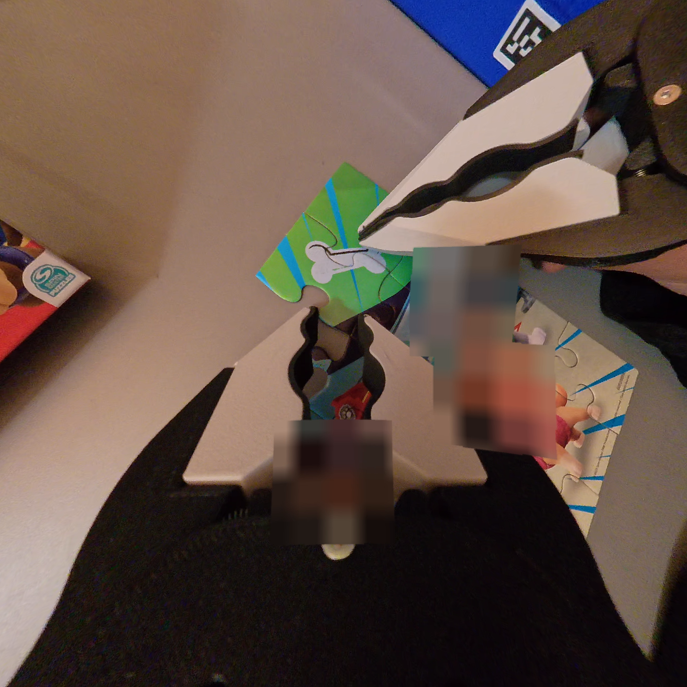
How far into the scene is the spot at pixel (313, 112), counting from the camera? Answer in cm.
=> about 17.4 centimeters
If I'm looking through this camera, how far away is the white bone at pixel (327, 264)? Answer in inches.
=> about 6.3 inches
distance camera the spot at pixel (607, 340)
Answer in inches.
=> about 7.6 inches
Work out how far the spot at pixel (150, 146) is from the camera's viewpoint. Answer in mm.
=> about 150 millimeters
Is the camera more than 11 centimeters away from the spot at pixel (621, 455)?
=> yep
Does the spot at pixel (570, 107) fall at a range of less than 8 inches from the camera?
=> yep
